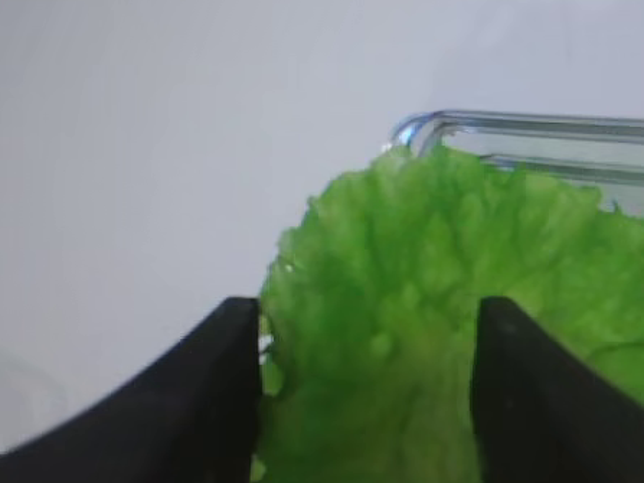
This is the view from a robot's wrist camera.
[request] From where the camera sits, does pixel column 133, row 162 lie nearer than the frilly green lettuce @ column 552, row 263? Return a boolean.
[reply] false
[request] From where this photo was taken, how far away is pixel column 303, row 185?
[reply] approx. 28.8 centimeters
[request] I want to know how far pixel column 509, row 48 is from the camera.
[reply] approx. 23.8 centimeters
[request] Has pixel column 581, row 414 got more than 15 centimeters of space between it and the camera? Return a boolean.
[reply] false
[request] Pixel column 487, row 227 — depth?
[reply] approx. 15.2 centimeters
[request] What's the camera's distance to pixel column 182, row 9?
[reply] approx. 39.5 centimeters
